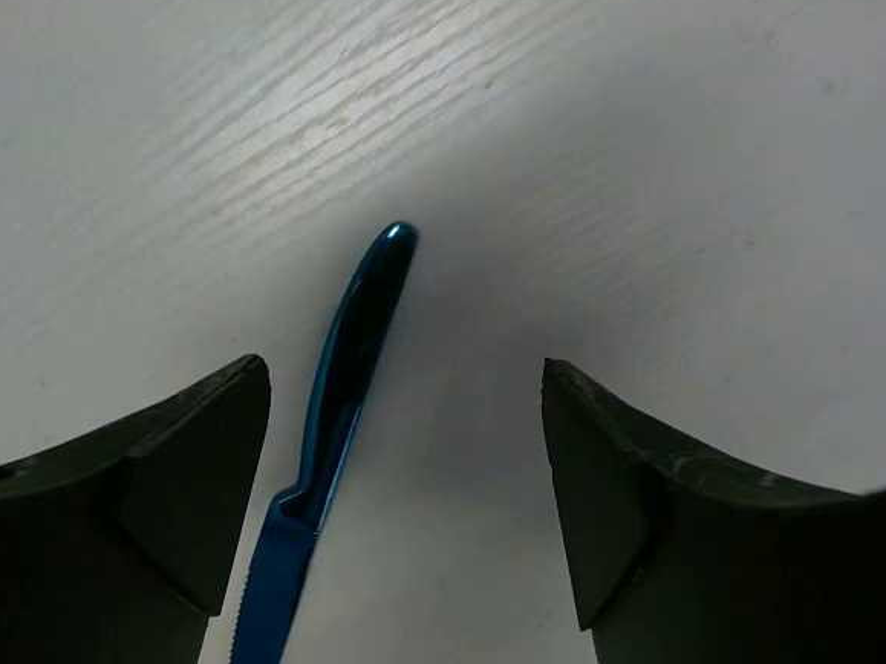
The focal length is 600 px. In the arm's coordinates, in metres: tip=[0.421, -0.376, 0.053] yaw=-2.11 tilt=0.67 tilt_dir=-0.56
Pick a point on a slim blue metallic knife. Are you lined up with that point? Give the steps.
Slim blue metallic knife: at (355, 338)
Where the gripper would land if it went straight down: (406, 328)
Gap right in the picture ≈ -0.016 m
Gap up in the picture ≈ -0.003 m
Picture right, in the arm's axes = (cos(yaw), sin(yaw)) = (cos(-2.11), sin(-2.11)) = (-0.513, -0.858)
Picture up, in the arm's axes = (-sin(yaw), cos(yaw)) = (0.858, -0.513)
Move = gap right × picture right + gap up × picture up = -0.016 × (-0.513, -0.858) + (-0.003) × (0.858, -0.513) = (0.006, 0.015) m
Goal = tip + move = (0.421, -0.376) + (0.006, 0.015) = (0.427, -0.361) m
Distance to move = √(0.006² + 0.015²) = 0.016 m
Lined up (within 0.02 m)? 0.016 < 0.02, so yes
